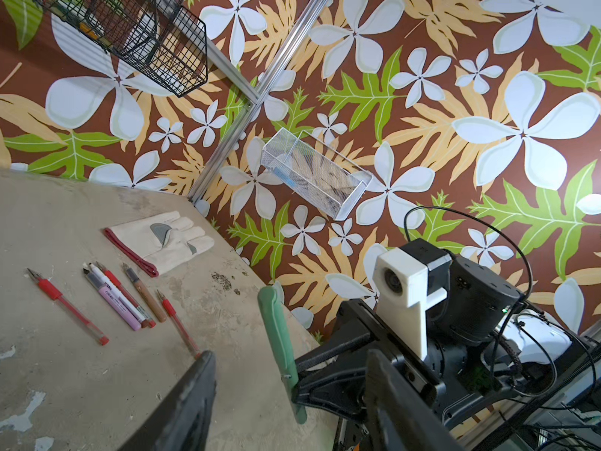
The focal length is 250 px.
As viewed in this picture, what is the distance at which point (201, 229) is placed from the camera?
2.261 ft

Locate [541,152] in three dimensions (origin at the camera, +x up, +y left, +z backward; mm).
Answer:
(158, -551, -600)

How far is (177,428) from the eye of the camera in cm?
6.2

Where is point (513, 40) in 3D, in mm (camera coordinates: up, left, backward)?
(413, -506, -618)

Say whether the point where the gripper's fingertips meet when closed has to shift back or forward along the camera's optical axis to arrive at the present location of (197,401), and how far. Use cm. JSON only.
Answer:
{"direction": "back", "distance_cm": 1.9}

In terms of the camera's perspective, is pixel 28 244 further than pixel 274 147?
No

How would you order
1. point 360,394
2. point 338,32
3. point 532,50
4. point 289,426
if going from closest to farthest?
point 360,394
point 289,426
point 532,50
point 338,32

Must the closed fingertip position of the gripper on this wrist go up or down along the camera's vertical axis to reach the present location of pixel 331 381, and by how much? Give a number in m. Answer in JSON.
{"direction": "down", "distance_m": 0.057}

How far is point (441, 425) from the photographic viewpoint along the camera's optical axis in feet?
0.212

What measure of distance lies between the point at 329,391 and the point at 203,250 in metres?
0.515

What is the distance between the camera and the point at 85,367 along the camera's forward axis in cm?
28.5

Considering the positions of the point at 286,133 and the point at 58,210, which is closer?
the point at 58,210

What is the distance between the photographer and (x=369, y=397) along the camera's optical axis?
0.305ft

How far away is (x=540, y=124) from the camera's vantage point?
601 mm

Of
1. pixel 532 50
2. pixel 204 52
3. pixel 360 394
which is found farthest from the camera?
pixel 532 50

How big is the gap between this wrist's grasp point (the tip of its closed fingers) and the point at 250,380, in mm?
407

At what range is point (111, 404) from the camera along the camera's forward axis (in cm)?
27.6

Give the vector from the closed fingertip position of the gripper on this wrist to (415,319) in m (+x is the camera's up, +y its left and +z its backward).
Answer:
(-0.018, -0.093, -0.105)

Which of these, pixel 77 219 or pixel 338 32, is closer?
pixel 77 219

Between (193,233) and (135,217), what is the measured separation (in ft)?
0.443

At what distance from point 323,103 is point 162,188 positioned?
0.553m

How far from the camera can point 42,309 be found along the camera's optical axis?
0.298m

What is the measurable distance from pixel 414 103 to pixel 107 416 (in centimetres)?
82.6

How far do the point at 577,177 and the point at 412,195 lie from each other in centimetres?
33.3

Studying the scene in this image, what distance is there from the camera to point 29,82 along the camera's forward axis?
0.398 meters

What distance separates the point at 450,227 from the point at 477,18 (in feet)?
1.609

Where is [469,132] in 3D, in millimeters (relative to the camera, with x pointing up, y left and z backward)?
(218, -418, -643)
